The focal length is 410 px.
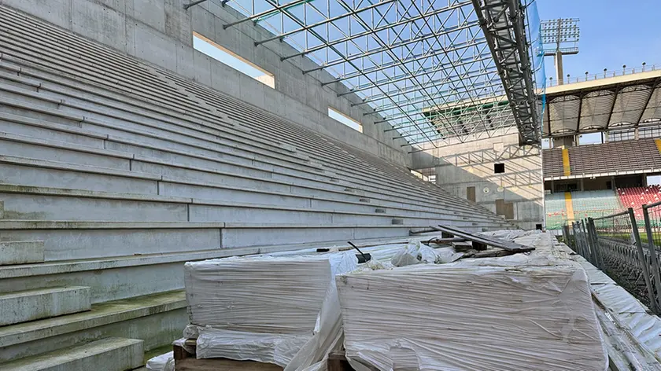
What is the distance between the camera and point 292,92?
16938 millimetres

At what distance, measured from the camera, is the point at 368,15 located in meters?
14.9

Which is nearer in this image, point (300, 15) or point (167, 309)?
point (167, 309)

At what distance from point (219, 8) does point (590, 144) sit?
3366cm

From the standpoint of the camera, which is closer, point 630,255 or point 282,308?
point 282,308

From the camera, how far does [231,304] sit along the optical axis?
188 centimetres

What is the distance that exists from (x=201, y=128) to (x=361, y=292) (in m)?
7.15

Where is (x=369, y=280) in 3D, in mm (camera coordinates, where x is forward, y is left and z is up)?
(1513, -144, -350)

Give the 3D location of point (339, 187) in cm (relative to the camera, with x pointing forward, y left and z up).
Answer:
(1016, -22, -5)

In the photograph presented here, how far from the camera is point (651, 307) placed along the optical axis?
4.63m

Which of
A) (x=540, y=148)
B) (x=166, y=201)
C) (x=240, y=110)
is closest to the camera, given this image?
(x=166, y=201)

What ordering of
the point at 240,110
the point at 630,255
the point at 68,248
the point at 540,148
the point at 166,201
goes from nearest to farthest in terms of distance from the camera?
the point at 68,248, the point at 166,201, the point at 630,255, the point at 240,110, the point at 540,148

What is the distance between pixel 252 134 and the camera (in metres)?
10.2

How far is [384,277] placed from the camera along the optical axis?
1.49 m

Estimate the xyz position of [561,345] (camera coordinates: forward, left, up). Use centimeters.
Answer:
(129, -73, -50)

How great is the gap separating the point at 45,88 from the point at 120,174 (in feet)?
8.29

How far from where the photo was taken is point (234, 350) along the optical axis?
1.83 m

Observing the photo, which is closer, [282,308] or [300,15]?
[282,308]

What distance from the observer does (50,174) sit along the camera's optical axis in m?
3.60

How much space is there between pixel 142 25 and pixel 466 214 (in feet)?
45.9

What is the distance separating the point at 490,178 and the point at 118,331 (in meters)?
26.4

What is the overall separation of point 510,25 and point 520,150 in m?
15.9

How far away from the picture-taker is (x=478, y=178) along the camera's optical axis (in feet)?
87.6
